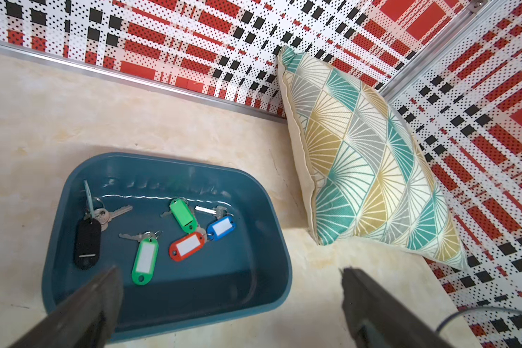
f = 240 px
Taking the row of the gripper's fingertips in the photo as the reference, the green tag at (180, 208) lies above it.
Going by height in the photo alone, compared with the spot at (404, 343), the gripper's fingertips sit higher.
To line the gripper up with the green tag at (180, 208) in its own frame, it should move 0.067 metres left and 0.130 metres down.
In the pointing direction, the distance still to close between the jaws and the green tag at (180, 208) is 0.192 metres.
